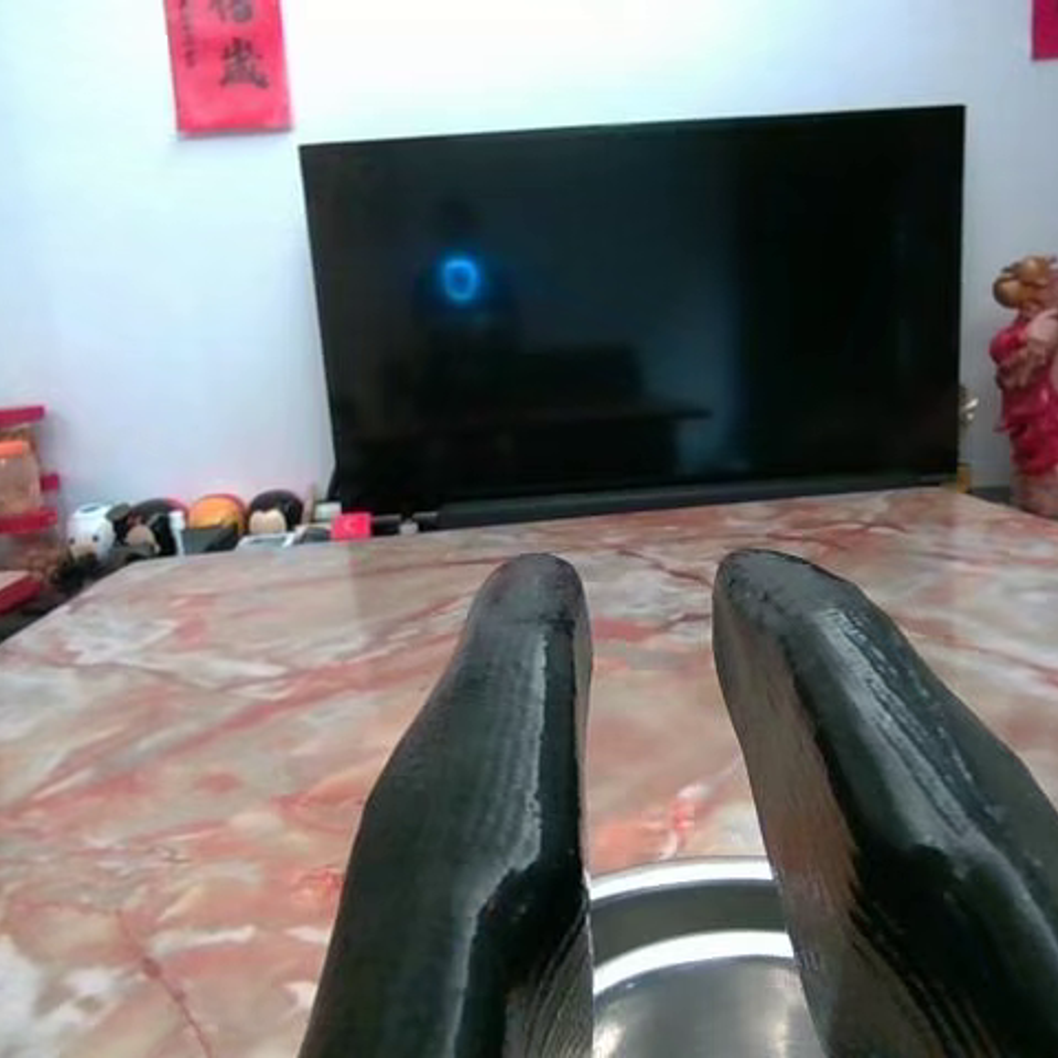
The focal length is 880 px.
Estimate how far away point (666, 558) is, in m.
0.76
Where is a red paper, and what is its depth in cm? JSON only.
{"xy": [225, 42], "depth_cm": 150.0}
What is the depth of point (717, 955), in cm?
23.5
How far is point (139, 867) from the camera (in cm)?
36.6
